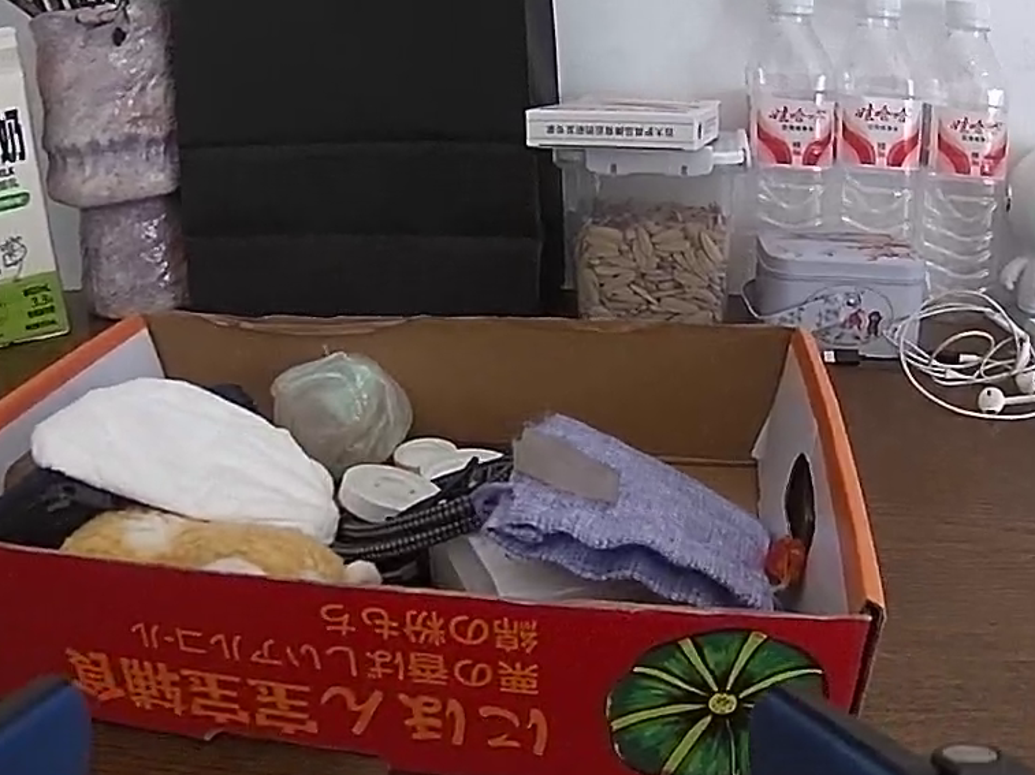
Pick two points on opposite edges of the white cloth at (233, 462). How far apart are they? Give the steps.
True span: about 10.9 cm
Edge pixels: (53, 412), (333, 490)
Span in the image = sqrt((333 - 53)^2 + (490 - 412)^2) = 291 px
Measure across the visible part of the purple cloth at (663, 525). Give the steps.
True span: about 8.8 cm
Edge pixels: (513, 477), (763, 558)
Span in the image = sqrt((763 - 513)^2 + (558 - 477)^2) = 263 px
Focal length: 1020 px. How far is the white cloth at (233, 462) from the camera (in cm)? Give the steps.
Depth = focal length * true span / span in the image = 1020 * 10.9 / 291 = 38.2 cm
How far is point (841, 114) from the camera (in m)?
0.62
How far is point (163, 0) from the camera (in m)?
0.66
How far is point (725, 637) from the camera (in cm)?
24.7
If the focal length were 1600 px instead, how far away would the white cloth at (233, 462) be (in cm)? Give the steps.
Depth = focal length * true span / span in the image = 1600 * 10.9 / 291 = 59.9 cm
